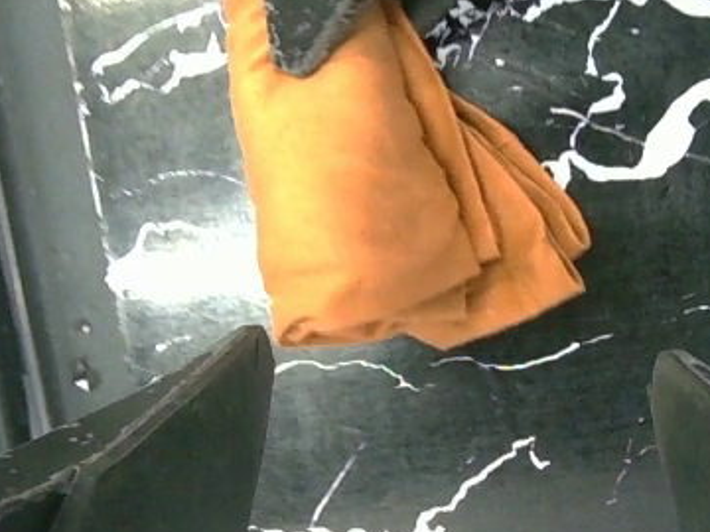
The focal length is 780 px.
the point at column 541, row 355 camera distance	8.9 inches
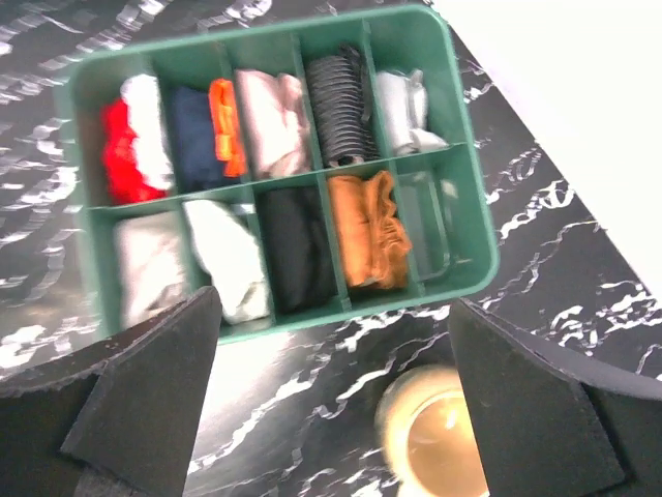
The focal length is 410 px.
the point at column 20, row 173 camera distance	14.9 inches
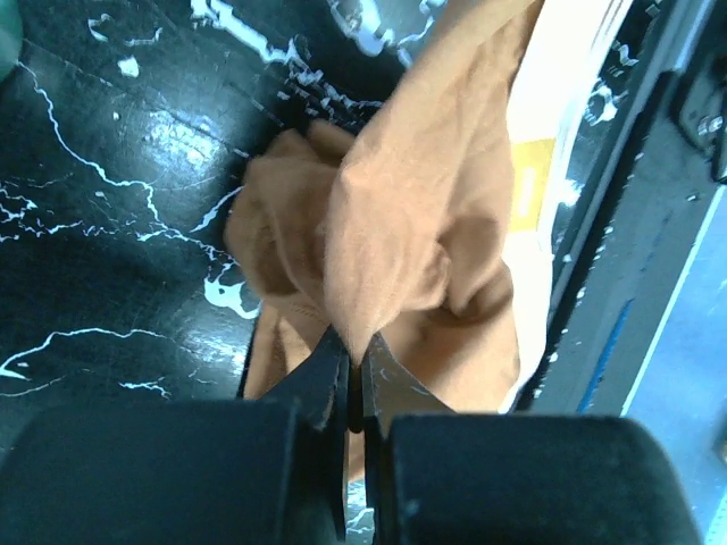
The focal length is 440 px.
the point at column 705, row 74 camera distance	12.5 inches
